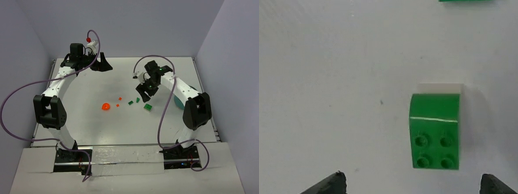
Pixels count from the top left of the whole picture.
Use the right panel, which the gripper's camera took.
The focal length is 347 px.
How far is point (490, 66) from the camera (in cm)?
23.2
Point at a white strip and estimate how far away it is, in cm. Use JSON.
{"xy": [439, 88], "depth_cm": 24.6}
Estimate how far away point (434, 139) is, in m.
0.223
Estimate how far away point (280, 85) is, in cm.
26.6
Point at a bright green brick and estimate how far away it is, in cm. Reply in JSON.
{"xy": [434, 136], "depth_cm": 22.2}
